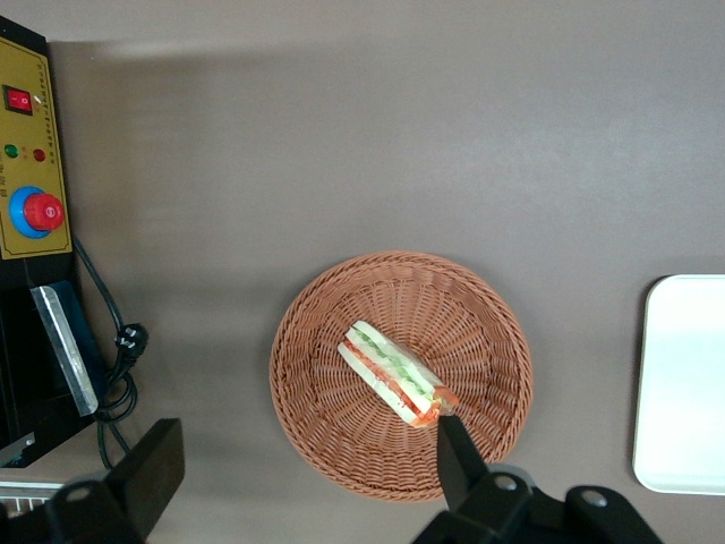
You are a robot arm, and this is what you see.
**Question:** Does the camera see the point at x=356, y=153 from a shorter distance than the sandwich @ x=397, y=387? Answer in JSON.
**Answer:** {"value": false}

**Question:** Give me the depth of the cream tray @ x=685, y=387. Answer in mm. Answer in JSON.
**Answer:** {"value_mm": 512}

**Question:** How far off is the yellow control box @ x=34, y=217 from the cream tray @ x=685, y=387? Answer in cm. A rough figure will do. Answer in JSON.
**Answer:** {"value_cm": 77}

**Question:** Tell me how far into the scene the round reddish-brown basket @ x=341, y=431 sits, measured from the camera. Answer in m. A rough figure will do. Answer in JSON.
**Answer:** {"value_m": 0.55}

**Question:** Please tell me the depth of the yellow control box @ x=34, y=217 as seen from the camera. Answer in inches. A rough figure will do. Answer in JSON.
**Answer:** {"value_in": 19}

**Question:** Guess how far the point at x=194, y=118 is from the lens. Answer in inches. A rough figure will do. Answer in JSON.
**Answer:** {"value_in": 21}

